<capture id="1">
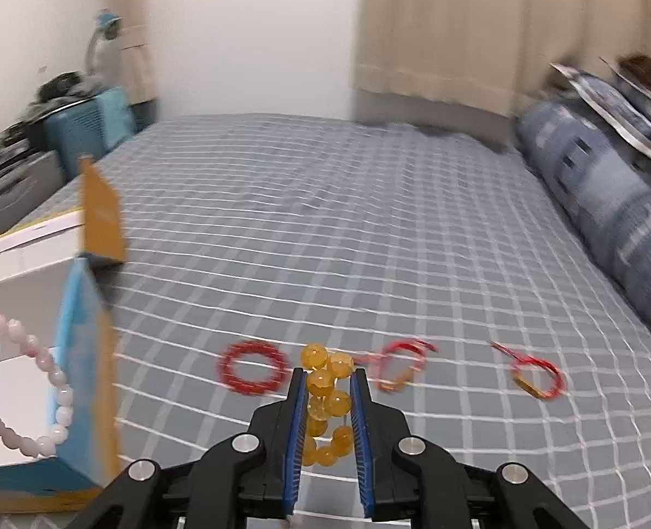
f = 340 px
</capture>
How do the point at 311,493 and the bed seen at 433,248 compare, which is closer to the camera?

the point at 311,493

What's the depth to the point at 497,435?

273 millimetres

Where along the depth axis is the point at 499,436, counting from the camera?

272 millimetres

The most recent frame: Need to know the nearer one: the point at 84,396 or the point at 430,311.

the point at 84,396

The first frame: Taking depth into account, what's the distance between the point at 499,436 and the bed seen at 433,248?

368 millimetres

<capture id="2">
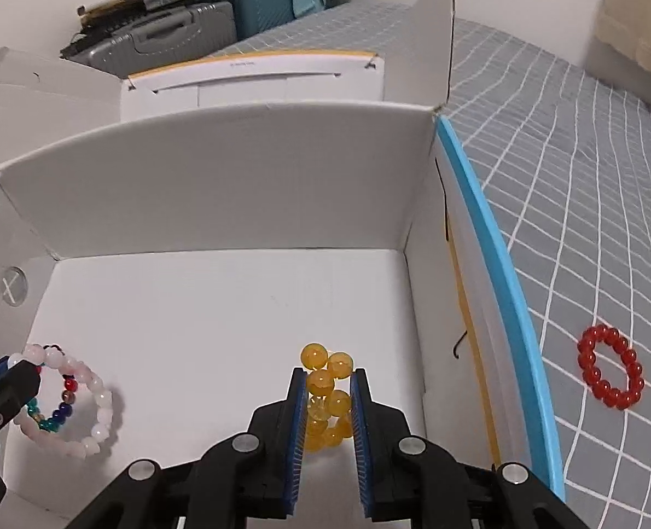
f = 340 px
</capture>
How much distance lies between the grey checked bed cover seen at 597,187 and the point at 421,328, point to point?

411 millimetres

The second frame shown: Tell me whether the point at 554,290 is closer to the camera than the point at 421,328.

no

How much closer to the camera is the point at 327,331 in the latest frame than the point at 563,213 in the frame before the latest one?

537 millimetres

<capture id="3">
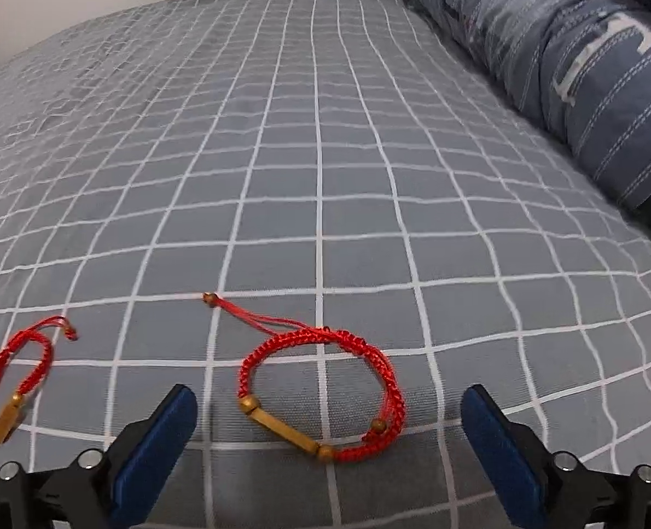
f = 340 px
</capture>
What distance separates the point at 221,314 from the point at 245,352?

24 millimetres

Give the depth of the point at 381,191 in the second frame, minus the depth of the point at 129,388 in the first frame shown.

-94 millimetres

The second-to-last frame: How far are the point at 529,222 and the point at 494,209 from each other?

40 millimetres

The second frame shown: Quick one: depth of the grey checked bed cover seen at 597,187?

369 millimetres

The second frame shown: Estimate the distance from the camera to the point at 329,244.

252 millimetres

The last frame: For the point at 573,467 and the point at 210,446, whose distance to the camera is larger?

the point at 210,446

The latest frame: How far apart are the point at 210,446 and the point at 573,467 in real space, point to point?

127 millimetres

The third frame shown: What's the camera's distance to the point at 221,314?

156 millimetres

